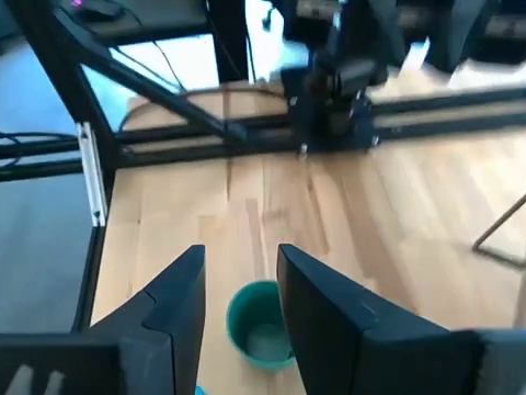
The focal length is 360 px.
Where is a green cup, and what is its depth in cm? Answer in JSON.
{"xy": [256, 333], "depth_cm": 42.2}
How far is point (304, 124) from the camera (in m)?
0.574
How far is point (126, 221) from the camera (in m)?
0.543
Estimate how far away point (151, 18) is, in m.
0.771
